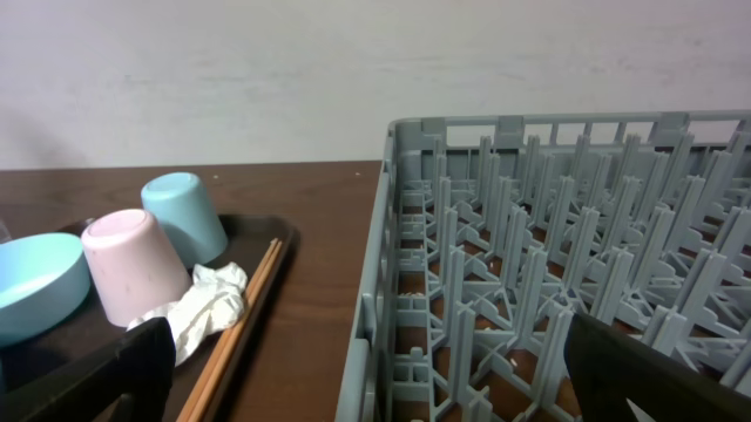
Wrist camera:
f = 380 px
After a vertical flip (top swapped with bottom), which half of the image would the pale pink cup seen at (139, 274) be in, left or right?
Left
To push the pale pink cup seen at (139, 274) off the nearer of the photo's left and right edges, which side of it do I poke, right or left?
Right
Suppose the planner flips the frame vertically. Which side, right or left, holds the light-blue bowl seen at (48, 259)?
Left
